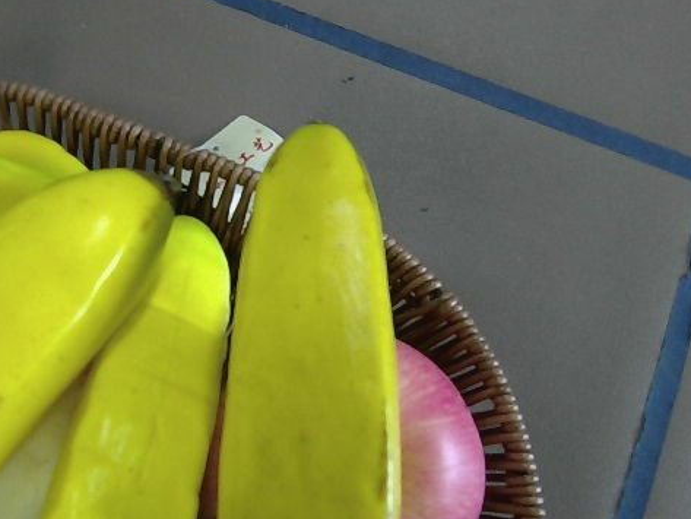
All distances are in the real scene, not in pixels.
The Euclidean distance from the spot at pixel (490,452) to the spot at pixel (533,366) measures 6 cm.
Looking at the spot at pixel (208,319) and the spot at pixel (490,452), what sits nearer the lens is the spot at pixel (208,319).
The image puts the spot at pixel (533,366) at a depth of 26 cm.
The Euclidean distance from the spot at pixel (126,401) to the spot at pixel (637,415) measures 19 cm.
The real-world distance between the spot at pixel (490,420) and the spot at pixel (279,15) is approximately 19 cm.
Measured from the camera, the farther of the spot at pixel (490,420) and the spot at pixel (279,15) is the spot at pixel (279,15).
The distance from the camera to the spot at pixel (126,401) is 16 cm.
